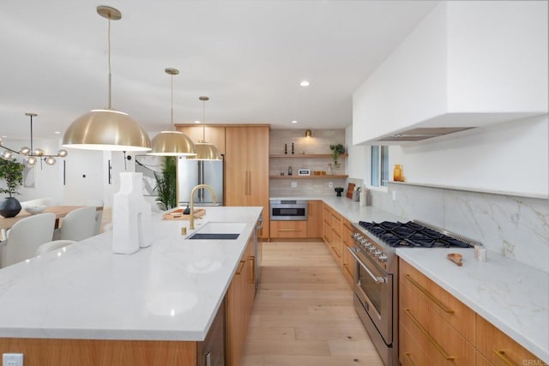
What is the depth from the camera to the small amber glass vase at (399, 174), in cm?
300.8
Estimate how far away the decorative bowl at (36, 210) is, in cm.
401.6
